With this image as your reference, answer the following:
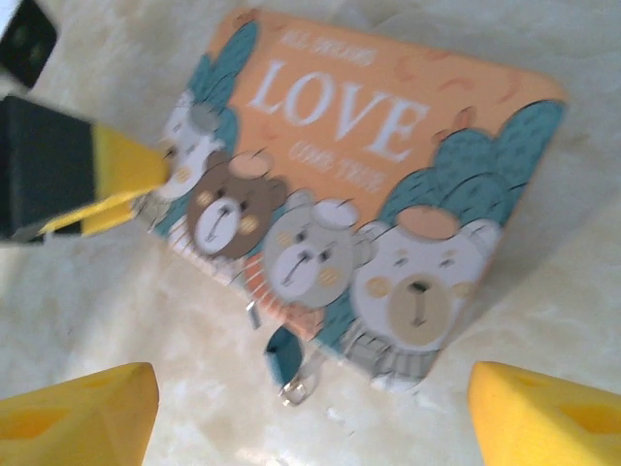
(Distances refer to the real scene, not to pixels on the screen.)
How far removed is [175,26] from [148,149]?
0.660 feet

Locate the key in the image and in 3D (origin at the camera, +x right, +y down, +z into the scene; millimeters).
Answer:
(288, 357), at (-12, 64, 203)

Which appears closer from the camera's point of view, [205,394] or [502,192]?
[502,192]

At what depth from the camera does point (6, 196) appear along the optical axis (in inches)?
6.46

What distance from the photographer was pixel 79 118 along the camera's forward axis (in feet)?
0.551

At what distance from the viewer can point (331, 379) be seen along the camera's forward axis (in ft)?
0.720

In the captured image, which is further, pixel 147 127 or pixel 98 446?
pixel 147 127

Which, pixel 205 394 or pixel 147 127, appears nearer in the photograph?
pixel 205 394

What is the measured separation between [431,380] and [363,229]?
10.0 centimetres

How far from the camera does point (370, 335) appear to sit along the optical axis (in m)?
0.143

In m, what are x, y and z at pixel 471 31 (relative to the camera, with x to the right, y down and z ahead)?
(0.095, -0.122, 0.224)

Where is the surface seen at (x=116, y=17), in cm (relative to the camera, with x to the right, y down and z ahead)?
(-18.8, -21.2, 36.5)

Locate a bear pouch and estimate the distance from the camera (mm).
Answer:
(369, 165), 156 mm

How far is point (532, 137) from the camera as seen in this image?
134 mm

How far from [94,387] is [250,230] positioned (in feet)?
0.337

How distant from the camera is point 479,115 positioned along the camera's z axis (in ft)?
0.467

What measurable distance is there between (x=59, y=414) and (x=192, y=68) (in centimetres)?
30.1

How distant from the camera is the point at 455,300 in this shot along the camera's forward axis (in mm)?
134

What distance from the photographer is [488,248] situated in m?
0.133
